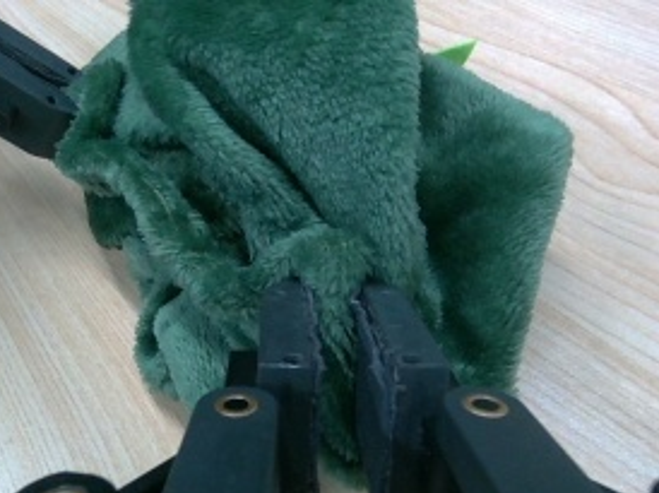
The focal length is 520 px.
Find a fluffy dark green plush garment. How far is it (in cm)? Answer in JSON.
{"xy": [289, 150], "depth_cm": 10.1}
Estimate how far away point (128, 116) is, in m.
0.129
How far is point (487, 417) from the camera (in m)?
0.065
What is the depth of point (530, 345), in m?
0.140
